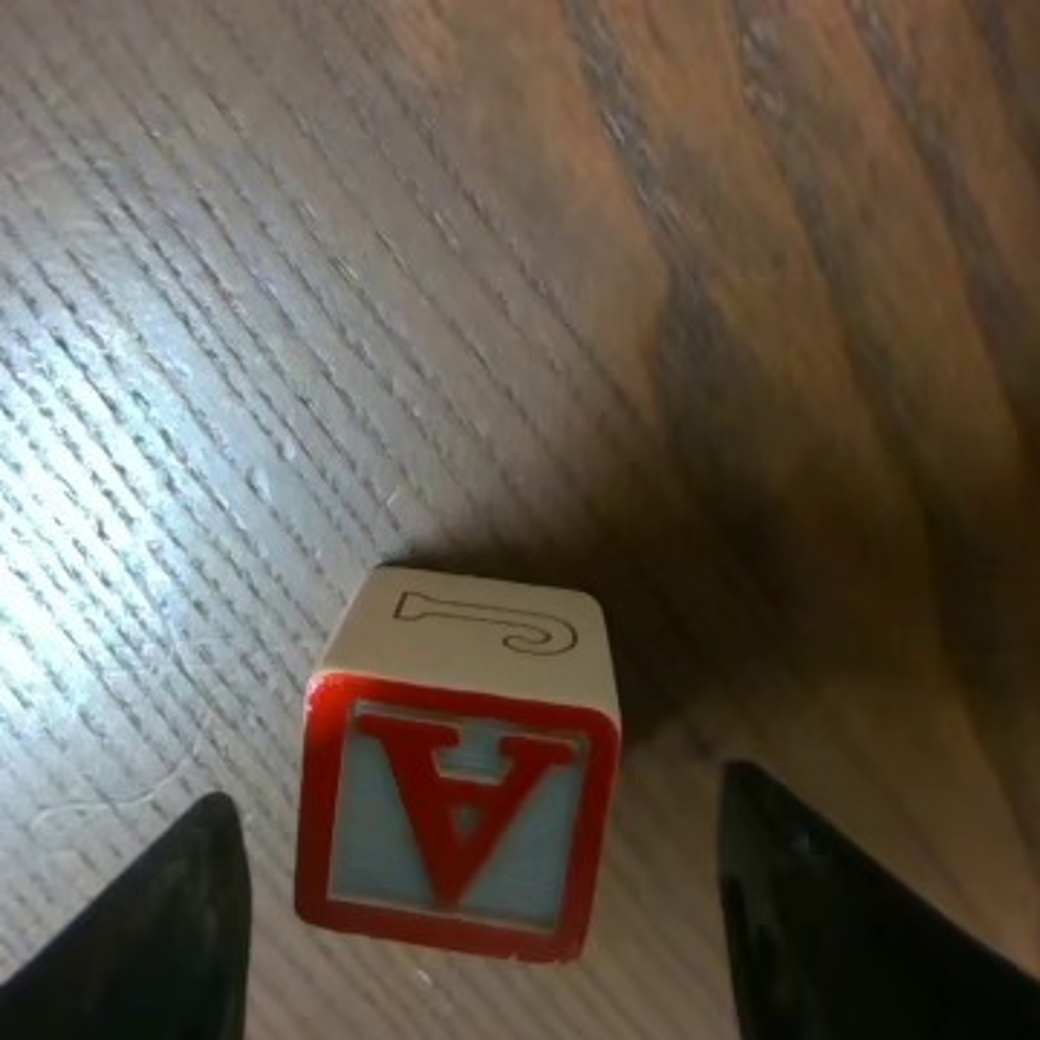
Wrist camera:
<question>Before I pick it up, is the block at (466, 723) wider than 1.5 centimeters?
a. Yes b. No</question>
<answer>a</answer>
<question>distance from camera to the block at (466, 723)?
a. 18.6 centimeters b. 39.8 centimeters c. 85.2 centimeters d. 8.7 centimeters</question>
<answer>d</answer>
